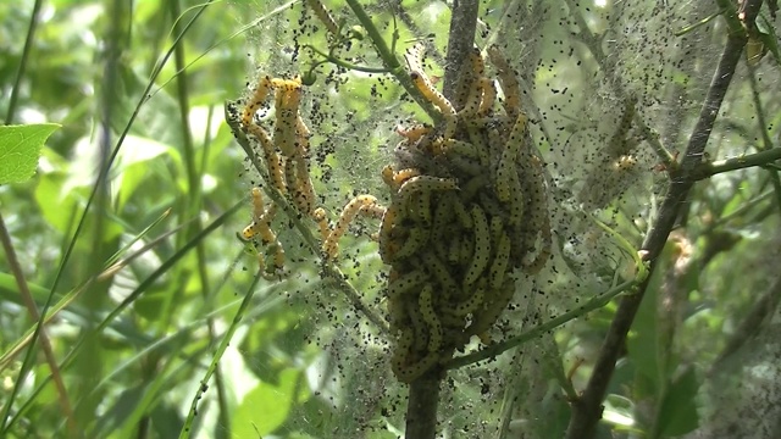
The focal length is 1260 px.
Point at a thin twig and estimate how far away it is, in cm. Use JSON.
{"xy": [305, 229], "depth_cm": 29.5}
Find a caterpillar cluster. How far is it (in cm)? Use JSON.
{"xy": [459, 216], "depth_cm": 28.1}
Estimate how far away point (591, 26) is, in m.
0.33
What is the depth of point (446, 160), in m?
0.28
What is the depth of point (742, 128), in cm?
36.8
